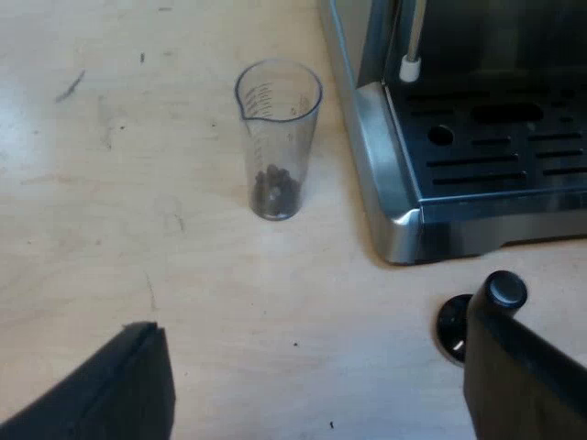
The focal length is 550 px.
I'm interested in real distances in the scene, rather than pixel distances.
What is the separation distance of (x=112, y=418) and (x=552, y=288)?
373mm

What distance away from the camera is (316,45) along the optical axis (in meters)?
0.52

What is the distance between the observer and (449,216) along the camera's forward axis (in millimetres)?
360

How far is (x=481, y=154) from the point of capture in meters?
0.39

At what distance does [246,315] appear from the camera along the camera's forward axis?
1.223 ft

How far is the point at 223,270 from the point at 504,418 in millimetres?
304

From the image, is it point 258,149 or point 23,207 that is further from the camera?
point 23,207

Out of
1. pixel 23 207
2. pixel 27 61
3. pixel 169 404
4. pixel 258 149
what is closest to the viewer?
pixel 169 404

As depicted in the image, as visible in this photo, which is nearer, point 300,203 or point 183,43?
point 300,203

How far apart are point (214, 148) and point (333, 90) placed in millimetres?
121

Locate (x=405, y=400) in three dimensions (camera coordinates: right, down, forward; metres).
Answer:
(0.066, 0.104, 0.350)

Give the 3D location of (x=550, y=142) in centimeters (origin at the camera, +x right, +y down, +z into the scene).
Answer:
(17.7, -6.5, 39.7)

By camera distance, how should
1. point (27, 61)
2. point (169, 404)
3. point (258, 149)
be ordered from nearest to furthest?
point (169, 404)
point (258, 149)
point (27, 61)

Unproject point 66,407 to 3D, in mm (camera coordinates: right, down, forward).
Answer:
(-34, 26, 82)

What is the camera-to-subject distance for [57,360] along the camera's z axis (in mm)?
350

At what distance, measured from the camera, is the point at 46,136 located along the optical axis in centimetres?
44.3

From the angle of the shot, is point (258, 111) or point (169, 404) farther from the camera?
point (258, 111)

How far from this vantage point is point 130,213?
1.346 feet

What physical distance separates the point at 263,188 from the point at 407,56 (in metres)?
0.13

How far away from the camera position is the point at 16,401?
336 mm

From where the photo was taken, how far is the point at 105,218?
0.41 metres

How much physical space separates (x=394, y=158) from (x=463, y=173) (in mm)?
47

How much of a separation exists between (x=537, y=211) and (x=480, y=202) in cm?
4.0
